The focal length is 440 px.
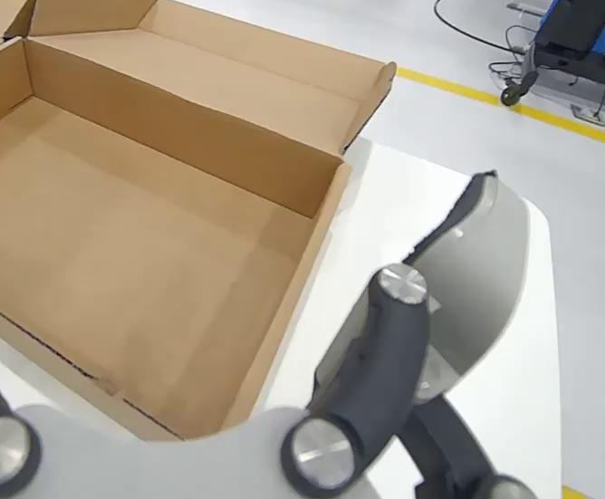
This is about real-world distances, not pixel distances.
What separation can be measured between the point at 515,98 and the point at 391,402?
2.172 m

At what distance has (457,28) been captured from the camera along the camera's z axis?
7.944 ft

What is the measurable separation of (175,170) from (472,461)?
0.331 metres

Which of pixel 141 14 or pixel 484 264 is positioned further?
pixel 141 14

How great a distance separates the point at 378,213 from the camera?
1.371 ft

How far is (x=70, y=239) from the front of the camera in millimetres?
305

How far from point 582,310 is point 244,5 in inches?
73.22

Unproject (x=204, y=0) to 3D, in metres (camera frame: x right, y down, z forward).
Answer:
(-0.486, -1.279, 2.035)

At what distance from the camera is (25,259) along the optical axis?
28.5cm

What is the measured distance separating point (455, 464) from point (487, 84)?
227.4 cm

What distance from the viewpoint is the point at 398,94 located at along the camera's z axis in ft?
6.204

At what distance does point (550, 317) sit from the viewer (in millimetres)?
393

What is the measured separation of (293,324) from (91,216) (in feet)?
0.570

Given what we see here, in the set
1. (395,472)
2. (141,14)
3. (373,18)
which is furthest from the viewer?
(373,18)

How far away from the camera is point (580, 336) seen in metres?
1.317

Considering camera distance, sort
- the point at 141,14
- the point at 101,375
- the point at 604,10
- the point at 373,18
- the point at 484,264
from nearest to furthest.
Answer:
the point at 484,264, the point at 101,375, the point at 141,14, the point at 604,10, the point at 373,18

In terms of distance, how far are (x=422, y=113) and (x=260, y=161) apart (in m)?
1.632

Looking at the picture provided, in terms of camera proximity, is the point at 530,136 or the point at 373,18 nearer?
the point at 530,136

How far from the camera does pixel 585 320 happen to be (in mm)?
1353

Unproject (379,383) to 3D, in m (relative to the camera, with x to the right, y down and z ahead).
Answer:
(0.011, 0.022, 0.082)

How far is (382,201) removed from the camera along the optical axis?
428 mm

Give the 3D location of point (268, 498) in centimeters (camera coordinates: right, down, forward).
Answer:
(-0.5, 3.2, 6.2)
